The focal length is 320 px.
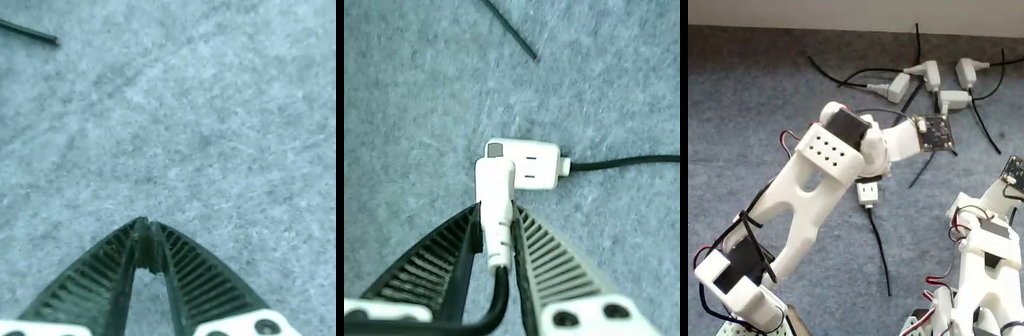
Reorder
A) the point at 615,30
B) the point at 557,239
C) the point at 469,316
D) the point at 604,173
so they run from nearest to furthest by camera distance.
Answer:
the point at 557,239
the point at 615,30
the point at 604,173
the point at 469,316

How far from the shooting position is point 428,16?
0.22 m

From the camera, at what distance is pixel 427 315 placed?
72 millimetres

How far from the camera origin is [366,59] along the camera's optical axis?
232 mm

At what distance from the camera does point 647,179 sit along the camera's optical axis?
21.1 centimetres

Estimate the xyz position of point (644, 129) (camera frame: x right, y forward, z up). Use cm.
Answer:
(8.4, 20.5, 2.5)

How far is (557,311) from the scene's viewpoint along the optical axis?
2.98 inches

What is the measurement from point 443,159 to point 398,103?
53 millimetres

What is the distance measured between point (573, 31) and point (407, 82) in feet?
0.40

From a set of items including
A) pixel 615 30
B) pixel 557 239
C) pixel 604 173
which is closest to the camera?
pixel 557 239

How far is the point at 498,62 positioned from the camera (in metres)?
0.21

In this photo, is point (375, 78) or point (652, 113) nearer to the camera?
point (652, 113)

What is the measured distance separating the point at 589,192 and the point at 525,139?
58 mm

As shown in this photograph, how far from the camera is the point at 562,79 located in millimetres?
207

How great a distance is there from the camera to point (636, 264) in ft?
0.74

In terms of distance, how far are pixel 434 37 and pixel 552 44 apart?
0.267 feet

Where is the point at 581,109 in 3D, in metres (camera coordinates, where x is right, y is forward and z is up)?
(0.046, 0.209, 0.039)

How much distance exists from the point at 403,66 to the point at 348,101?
0.06 meters

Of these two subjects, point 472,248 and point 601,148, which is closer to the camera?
point 472,248

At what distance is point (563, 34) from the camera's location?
0.659ft

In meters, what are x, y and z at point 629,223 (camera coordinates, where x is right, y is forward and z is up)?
(0.081, 0.220, -0.038)

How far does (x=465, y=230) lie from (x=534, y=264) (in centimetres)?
3.2

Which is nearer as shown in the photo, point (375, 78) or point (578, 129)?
point (578, 129)
